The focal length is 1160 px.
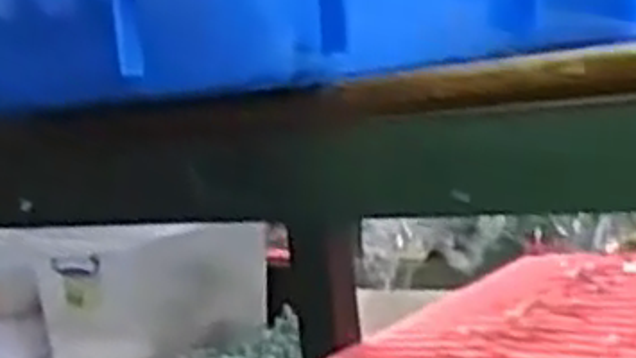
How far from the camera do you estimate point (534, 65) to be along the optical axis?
405mm

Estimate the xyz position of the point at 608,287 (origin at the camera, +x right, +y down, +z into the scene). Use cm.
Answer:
(27.0, 10.0, 107.4)

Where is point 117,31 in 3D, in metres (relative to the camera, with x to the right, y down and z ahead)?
(-0.076, -0.056, 0.438)

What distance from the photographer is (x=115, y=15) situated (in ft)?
1.435

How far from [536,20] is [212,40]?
197mm

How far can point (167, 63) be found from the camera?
44.3cm

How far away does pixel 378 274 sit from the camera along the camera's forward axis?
2491 mm

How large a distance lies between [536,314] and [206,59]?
24.97 inches

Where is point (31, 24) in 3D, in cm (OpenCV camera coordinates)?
(-11.9, -6.5, 48.0)

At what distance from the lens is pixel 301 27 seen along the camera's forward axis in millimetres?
447

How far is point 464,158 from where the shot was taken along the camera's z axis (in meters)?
0.665

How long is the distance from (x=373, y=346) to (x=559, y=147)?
0.368 metres

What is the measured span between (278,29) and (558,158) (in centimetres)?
27.7

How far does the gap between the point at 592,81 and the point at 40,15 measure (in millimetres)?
226

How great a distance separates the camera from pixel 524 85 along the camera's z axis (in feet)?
1.352

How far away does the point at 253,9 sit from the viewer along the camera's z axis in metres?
0.434

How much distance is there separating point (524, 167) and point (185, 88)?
0.282 metres

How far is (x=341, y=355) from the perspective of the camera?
3.241 ft
